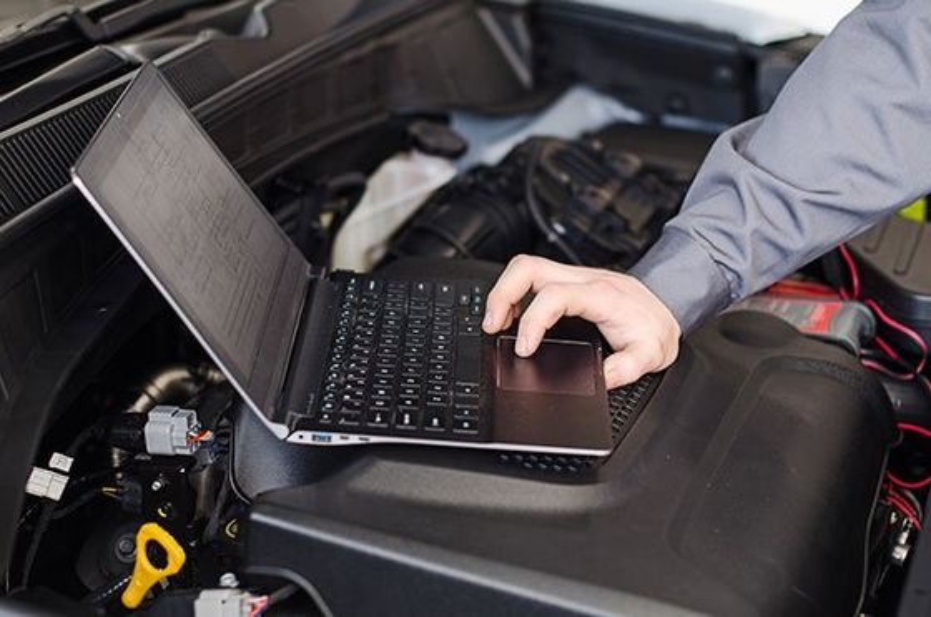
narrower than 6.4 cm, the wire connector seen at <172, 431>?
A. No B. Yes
B. Yes
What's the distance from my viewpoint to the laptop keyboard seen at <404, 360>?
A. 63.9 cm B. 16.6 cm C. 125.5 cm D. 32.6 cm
C. 125.5 cm
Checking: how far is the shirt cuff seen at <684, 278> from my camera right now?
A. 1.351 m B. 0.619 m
A. 1.351 m
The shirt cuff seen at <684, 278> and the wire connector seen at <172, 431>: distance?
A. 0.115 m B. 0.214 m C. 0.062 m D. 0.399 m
D. 0.399 m
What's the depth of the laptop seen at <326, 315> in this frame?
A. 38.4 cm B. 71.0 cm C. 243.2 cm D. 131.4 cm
D. 131.4 cm
